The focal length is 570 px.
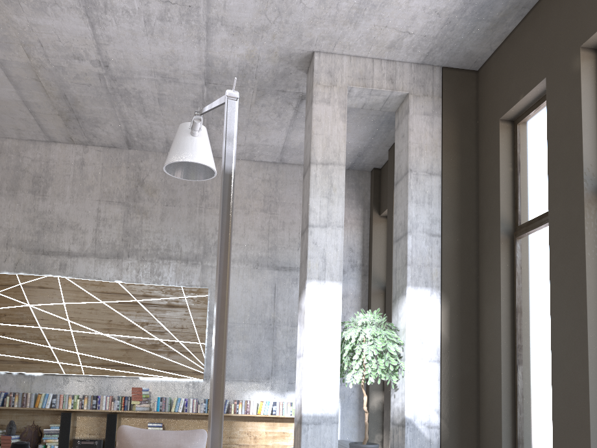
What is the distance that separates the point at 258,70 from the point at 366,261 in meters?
3.98

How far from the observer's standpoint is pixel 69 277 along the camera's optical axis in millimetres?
8914

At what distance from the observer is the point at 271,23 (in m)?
6.53

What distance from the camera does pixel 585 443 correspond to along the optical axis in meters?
4.37

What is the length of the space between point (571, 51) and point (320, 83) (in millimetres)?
2642

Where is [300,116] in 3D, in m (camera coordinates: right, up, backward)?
(0.02, 1.52, -8.54)

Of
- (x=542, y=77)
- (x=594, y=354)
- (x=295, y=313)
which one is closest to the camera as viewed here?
(x=594, y=354)

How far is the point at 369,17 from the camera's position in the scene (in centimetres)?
637

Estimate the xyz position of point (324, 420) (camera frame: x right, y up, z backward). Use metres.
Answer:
(0.28, -2.08, -5.85)

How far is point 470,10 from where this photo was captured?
6231 mm

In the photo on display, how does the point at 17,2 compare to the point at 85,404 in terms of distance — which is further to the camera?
the point at 85,404

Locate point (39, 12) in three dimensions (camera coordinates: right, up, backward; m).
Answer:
(-2.76, 2.22, -6.46)

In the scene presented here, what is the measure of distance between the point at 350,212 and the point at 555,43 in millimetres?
4987

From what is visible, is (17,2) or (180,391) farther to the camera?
(180,391)

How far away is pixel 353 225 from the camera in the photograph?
1013 centimetres

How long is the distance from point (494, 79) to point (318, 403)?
4.12 meters

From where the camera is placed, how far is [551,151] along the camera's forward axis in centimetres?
545

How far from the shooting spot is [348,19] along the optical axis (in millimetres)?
6416

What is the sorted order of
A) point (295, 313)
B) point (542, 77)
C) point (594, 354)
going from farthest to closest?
point (295, 313), point (542, 77), point (594, 354)

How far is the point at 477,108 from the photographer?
23.4ft

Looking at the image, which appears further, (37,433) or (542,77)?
(37,433)

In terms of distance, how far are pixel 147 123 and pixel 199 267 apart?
2380 millimetres

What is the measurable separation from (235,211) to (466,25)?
481 cm
